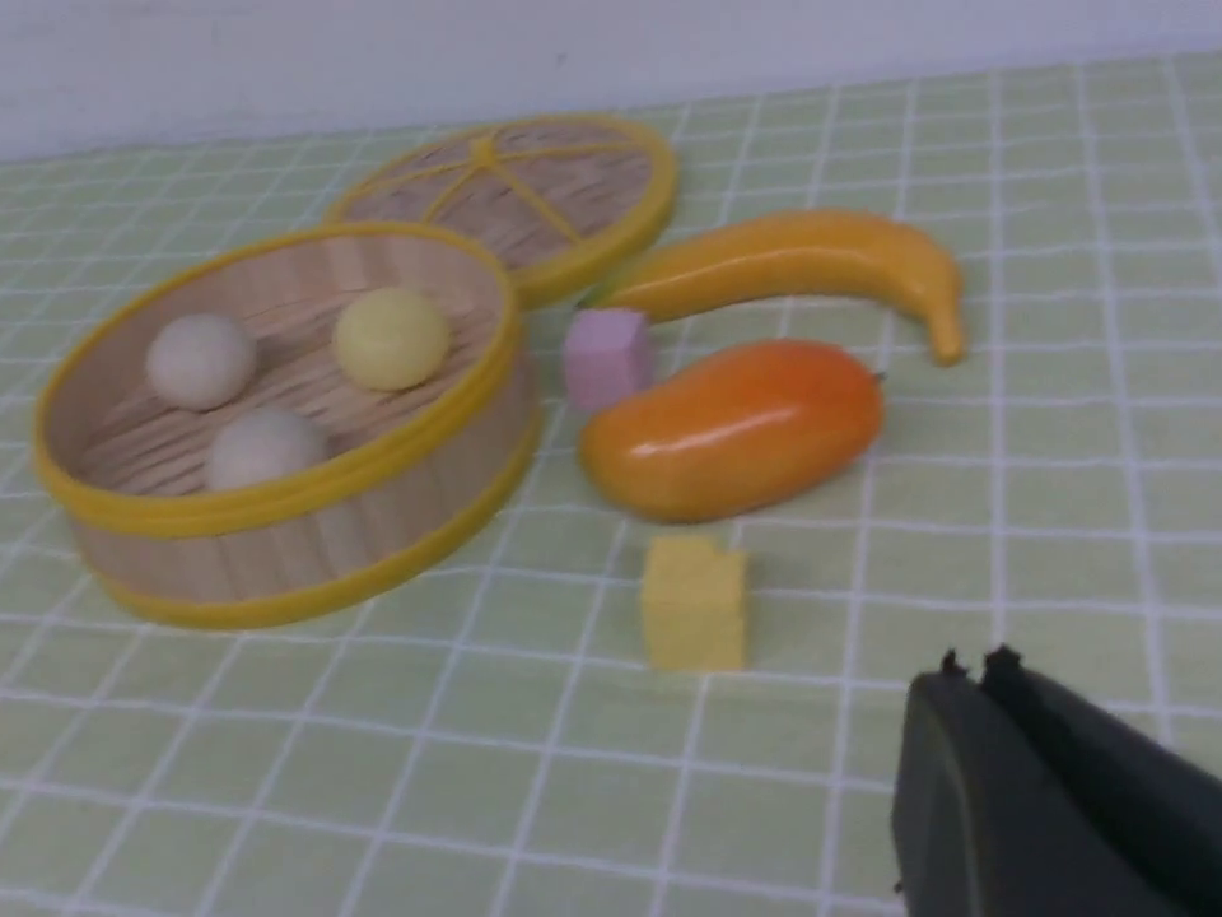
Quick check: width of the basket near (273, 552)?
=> 20.7 centimeters.
